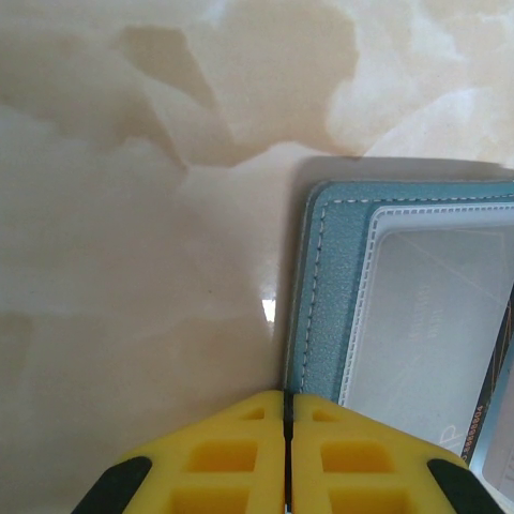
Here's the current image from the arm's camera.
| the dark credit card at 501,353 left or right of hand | right |
